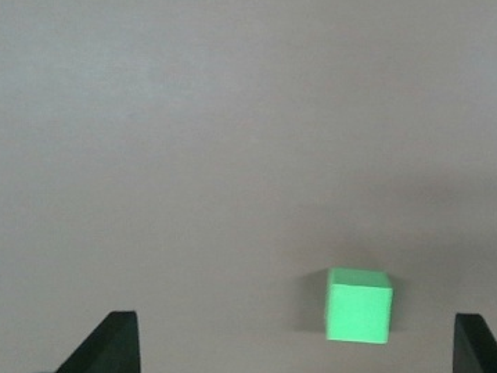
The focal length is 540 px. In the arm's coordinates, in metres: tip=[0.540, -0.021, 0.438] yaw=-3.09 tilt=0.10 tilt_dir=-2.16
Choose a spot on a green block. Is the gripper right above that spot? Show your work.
Green block: pixel (360, 293)
Spot straight below the gripper: (298, 198)
Offset right in the picture ~ 0.062 m
Offset up in the picture ~ -0.095 m
Picture right, in the arm's axes = (cos(yaw), sin(yaw)) = (cos(-3.09), sin(-3.09)) = (-0.999, -0.052)
Picture up, in the arm's axes = (-sin(yaw), cos(yaw)) = (0.052, -0.999)
Move = offset right * picture right + offset up * picture up = 0.062 * (-0.999, -0.052) + (-0.095) * (0.052, -0.999) = (-0.067, 0.092) m
Target = tip + move = (0.540, -0.021) + (-0.067, 0.092) = (0.473, 0.071) m
Length of the move = sqrt((-0.067)**2 + 0.092**2) = 0.114 m
Lined up (within 0.02 m)? 0.114 >= 0.02, so no
